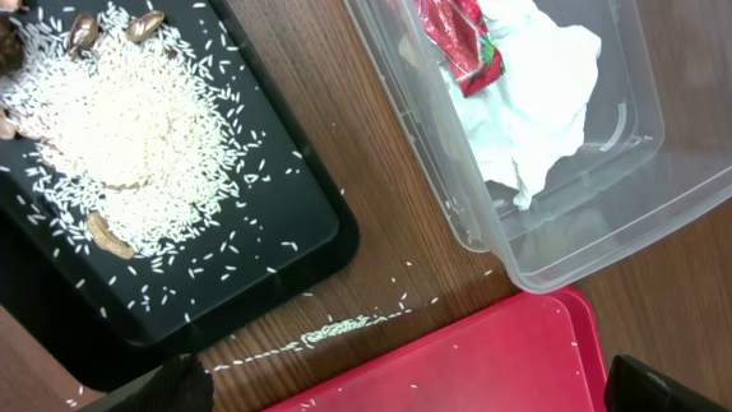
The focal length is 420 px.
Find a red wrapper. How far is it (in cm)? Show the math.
Location: (459, 40)
Opposite edges: (440, 49), (486, 28)
Size in pixels = √((486 − 440)² + (49 − 28)²) = 51 px
Actual size ≈ 2.9 cm
Distance from the camera = focal length × actual size ÷ size in pixels = 420 × 2.9 ÷ 51 = 23.9 cm
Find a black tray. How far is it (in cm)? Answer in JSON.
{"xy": [295, 230], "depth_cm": 28.7}
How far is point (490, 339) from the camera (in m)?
0.343
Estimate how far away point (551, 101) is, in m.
0.278
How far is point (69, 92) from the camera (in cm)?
24.0
